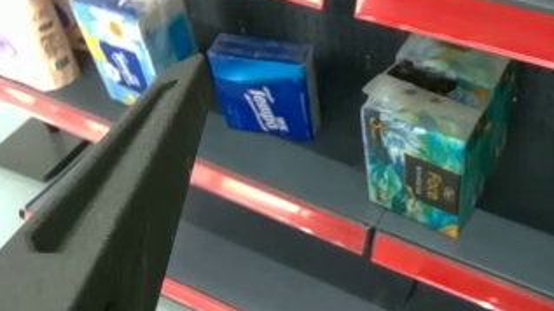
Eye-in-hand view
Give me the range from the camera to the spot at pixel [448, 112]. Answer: About 62.8cm from the camera.
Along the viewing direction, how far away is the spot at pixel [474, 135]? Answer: That's 62.3cm.
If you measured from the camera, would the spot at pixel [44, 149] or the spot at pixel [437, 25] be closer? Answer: The spot at pixel [437, 25] is in front.
